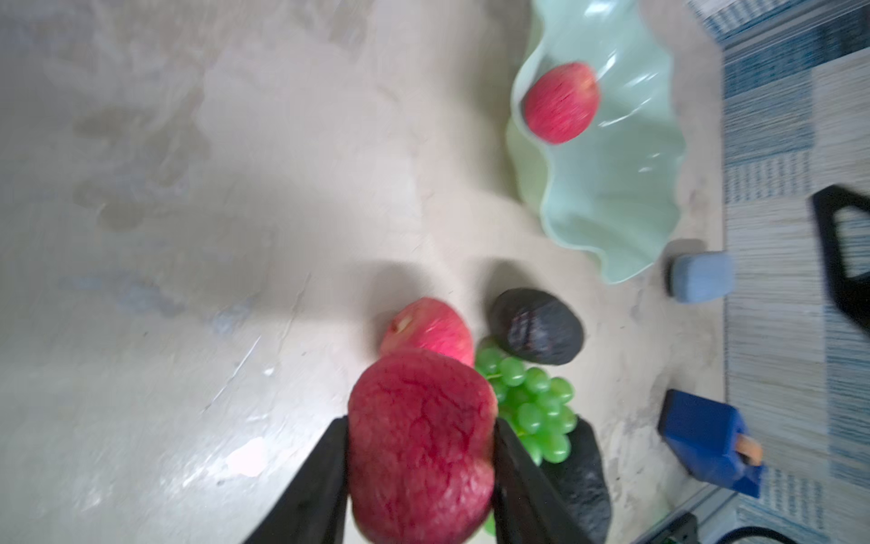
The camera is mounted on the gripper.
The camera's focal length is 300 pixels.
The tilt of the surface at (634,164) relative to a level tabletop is 53 deg.
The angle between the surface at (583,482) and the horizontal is 34 deg.
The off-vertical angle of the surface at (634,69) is 39 deg.
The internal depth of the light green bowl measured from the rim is 62 millimeters.
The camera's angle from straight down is 34 deg.
